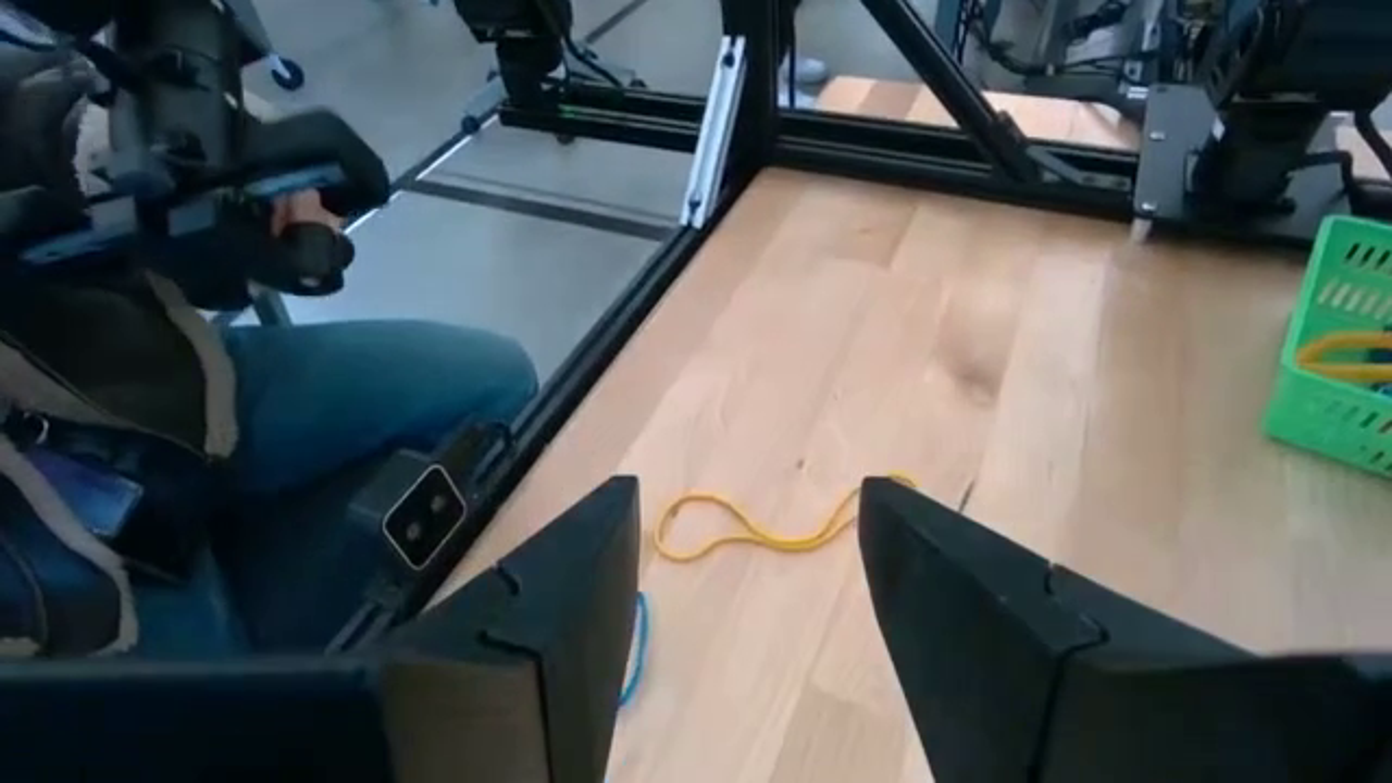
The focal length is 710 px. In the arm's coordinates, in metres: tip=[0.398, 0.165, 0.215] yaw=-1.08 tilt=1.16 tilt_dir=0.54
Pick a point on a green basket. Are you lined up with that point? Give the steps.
Green basket: pixel (1327, 414)
Spot straight below the gripper: below the picture
Gap right in the picture ≈ 0.284 m
Gap up in the picture ≈ 0.175 m
Picture right, in the arm's axes = (cos(yaw), sin(yaw)) = (cos(-1.08), sin(-1.08)) = (0.471, -0.882)
Picture up, in the arm's axes = (-sin(yaw), cos(yaw)) = (0.882, 0.471)
Move = gap right * picture right + gap up * picture up = 0.284 * (0.471, -0.882) + 0.175 * (0.882, 0.471) = (0.288, -0.168) m
Goal = tip + move = (0.398, 0.165) + (0.288, -0.168) = (0.686, -0.003) m
Distance to move = sqrt(0.288^2 + (-0.168)^2) = 0.333 m
Lined up (within 0.02 m)? 0.333 >= 0.02, so no
